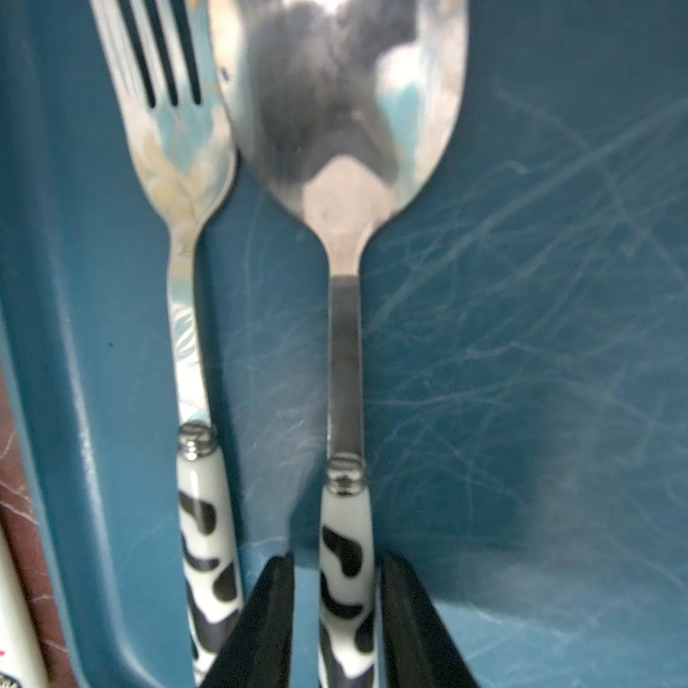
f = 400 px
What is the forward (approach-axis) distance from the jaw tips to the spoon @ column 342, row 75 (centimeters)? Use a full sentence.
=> The approach depth from the fingertips to the spoon @ column 342, row 75 is about 1.1 cm.
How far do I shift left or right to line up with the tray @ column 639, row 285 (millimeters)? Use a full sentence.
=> The side offset from the fingertips to the tray @ column 639, row 285 works out to 50 mm to the right.
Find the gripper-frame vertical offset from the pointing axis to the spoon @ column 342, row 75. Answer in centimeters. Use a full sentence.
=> The TCP, moving up or down in the gripper's own frame to center on the spoon @ column 342, row 75, needs to go 9.6 cm up.
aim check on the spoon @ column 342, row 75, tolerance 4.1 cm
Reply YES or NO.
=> NO.
